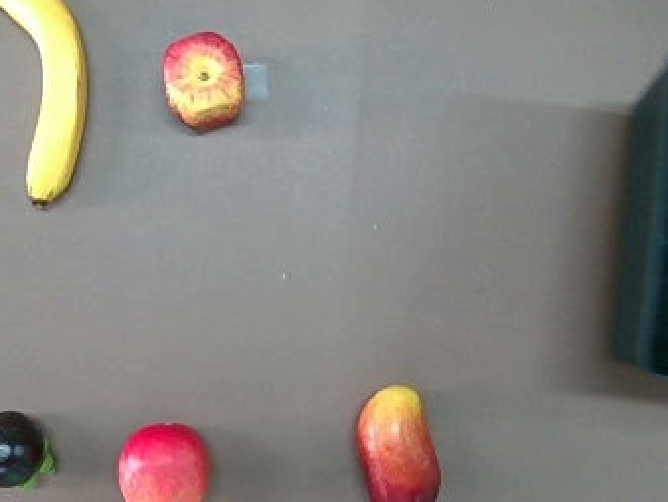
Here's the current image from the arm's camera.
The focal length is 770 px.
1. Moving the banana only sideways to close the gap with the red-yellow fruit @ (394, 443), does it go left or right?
Right
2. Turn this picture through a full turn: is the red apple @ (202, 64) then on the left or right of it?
Left
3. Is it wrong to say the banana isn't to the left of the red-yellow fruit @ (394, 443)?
Yes
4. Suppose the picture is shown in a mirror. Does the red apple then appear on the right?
Yes
